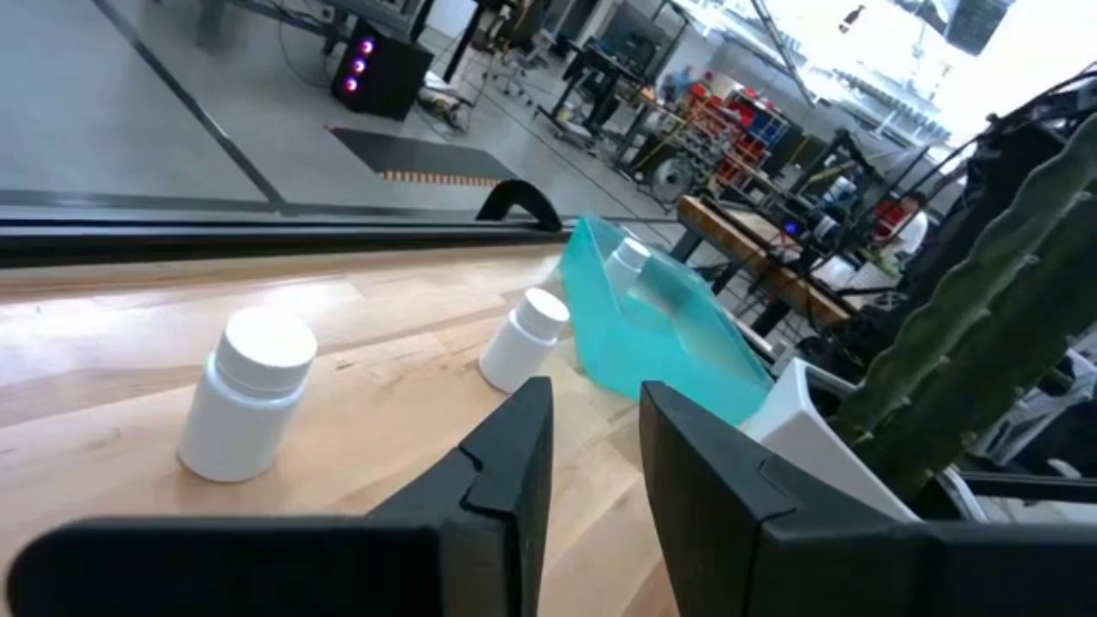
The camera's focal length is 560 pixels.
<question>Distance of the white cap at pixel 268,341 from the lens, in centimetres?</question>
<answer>22.3 centimetres</answer>
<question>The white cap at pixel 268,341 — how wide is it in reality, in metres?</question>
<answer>0.034 metres</answer>
